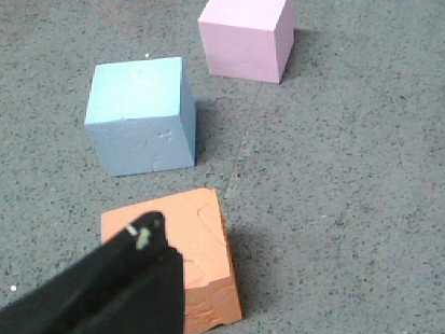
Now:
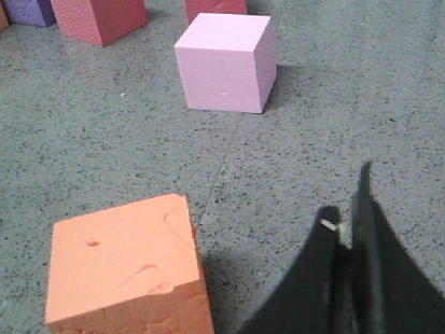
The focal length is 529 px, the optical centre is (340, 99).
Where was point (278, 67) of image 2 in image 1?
[295, 31]
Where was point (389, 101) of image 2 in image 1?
[401, 77]
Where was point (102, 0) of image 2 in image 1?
out of view
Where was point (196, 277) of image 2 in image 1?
[227, 274]
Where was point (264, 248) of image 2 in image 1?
[282, 225]
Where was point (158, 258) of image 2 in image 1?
[195, 252]
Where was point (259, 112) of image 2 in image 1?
[277, 82]
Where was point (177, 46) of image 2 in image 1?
[201, 19]
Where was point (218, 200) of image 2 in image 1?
[240, 175]
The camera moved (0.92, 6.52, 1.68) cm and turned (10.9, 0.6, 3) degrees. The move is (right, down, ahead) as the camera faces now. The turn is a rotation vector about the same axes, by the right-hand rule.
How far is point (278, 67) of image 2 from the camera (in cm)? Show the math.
Match in image 1: (295, 31)
Lens distortion: small
Corrected for the turn = (295, 31) rotated by (-10.9, -0.6, -3) degrees = (289, 135)
Parallax in y = 135 - 67 = 68 px
Pixels from centre = 135 - 99 = 36 px
Depth = (focal length * move down - pixels from centre * move ahead) / parallax = (529 * 6.52 - 36 * 1.68) / 68 = (3449.08 - 60.48) / 68 = 3388.6 / 68 = 49.8 cm
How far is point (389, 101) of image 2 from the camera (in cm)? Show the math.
Match in image 1: (401, 77)
Lens distortion: small
Corrected for the turn = (401, 77) rotated by (-10.9, -0.6, -3) degrees = (397, 175)
Parallax in y = 175 - 101 = 74 px
Pixels from centre = 175 - 99 = 76 px
Depth = (focal length * move down - pixels from centre * move ahead) / parallax = (529 * 6.52 - 76 * 1.68) / 74 = (3449.08 - 127.68) / 74 = 3321.4 / 74 = 44.9 cm
